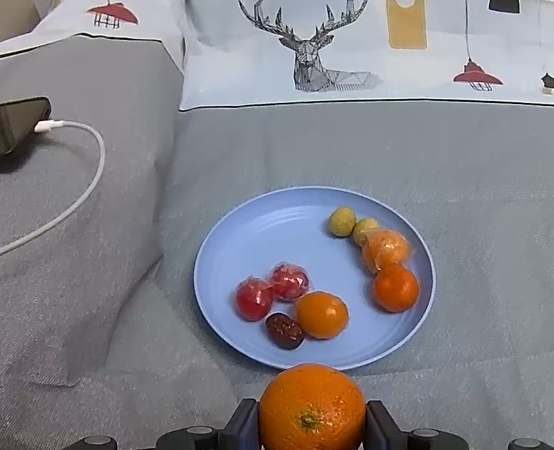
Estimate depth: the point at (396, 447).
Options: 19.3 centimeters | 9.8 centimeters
9.8 centimeters
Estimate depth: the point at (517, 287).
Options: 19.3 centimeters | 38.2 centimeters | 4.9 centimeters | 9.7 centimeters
38.2 centimeters
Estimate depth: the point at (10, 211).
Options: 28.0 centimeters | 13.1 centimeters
28.0 centimeters
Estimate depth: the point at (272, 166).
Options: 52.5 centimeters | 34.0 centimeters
52.5 centimeters
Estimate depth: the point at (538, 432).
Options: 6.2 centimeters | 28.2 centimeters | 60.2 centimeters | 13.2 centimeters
28.2 centimeters
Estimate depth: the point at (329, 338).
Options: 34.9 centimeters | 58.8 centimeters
34.9 centimeters
